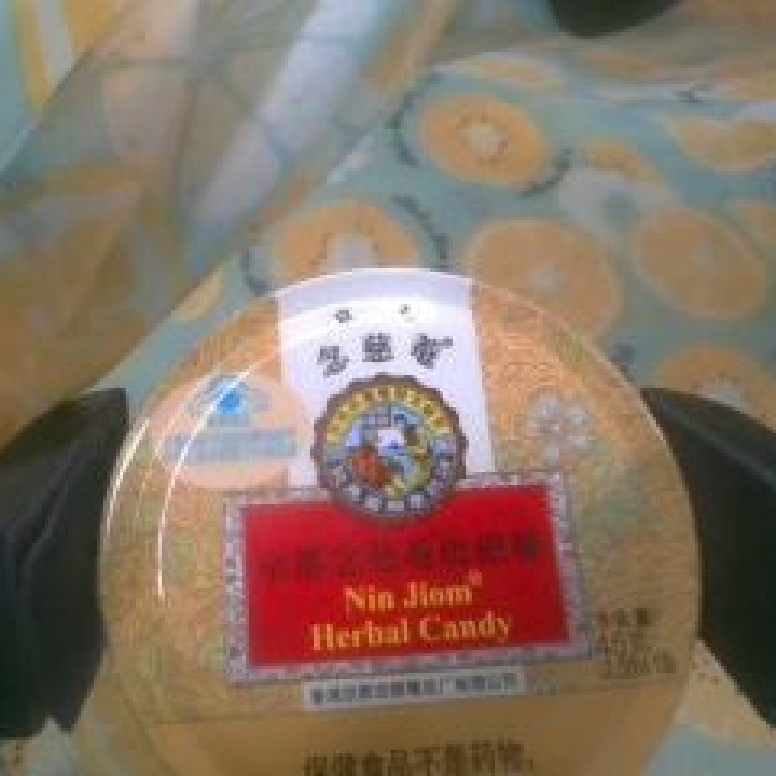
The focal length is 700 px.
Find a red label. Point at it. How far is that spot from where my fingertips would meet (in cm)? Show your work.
Where the fingertips would meet: pixel (373, 434), depth ≈ 11.4 cm
Red label: pixel (431, 586), depth ≈ 6.8 cm
Forward = object depth - fingertip depth = 6.8 - 11.4 = -4.6 cm
Right of the fingertips ≈ 0.2 cm
Down from the fingertips ≈ 1.2 cm
Total distance = √(forward² + right² + down²) = √((-4.6)² + 0.2² + 1.2²) = 4.8 cm
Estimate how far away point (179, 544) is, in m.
0.069
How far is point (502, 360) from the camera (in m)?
0.075
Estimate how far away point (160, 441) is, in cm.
7.3
